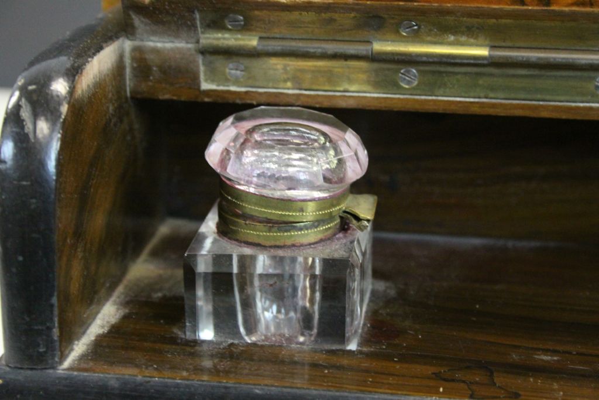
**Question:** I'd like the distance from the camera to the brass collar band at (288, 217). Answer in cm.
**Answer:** 31.1 cm

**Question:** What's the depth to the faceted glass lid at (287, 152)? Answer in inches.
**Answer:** 12.2 in

